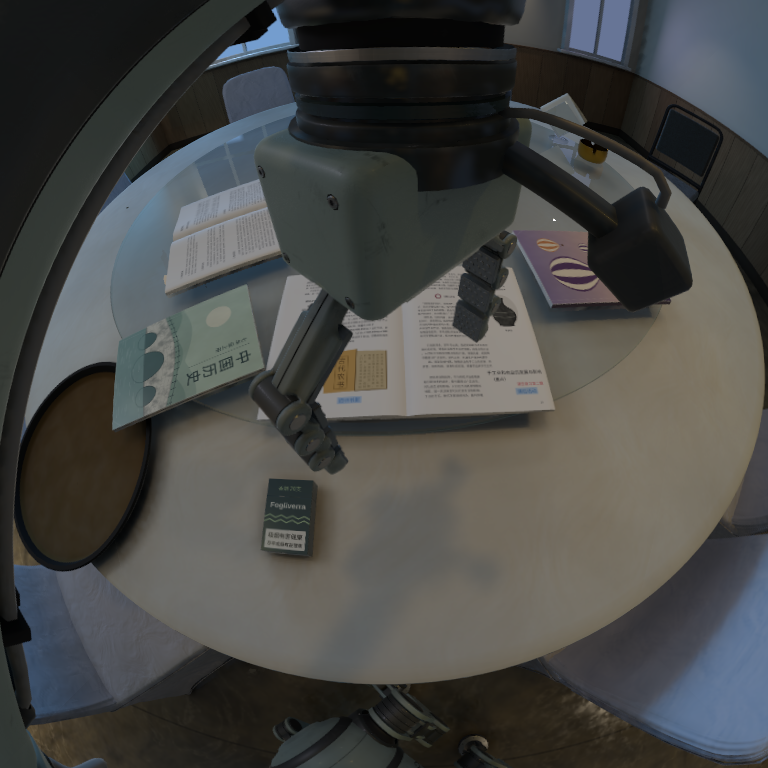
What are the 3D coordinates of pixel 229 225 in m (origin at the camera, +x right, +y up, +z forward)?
(-0.318, 0.326, 0.652)

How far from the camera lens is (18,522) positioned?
367 mm

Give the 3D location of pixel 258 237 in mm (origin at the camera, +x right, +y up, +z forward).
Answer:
(-239, 280, 626)

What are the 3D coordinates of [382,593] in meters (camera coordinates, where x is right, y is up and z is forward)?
(-0.002, -0.232, 0.357)

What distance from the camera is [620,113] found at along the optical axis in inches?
109.71

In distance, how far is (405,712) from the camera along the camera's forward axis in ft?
1.591

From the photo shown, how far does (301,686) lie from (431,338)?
1.111 meters

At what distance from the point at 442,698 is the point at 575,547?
2.863ft

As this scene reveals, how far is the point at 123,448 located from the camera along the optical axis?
0.460 metres

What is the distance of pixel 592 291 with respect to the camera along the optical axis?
51.0 centimetres

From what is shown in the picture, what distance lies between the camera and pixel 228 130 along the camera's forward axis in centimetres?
123.3

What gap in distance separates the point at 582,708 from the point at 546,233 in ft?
4.512

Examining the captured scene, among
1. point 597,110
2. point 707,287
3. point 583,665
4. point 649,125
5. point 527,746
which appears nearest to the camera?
point 583,665

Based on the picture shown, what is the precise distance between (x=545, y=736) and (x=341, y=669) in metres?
1.043

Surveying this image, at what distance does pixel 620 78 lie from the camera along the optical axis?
2.406 metres

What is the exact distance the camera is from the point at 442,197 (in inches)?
3.45

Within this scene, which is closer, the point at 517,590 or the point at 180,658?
the point at 517,590

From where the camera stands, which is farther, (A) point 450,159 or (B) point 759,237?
(B) point 759,237

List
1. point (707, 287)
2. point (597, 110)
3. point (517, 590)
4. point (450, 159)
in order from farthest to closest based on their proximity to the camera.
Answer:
point (597, 110) > point (707, 287) > point (517, 590) > point (450, 159)

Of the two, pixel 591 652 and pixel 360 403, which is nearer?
pixel 360 403

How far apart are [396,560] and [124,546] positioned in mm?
381

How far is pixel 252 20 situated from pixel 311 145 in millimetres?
41

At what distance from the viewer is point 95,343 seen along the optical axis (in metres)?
0.592
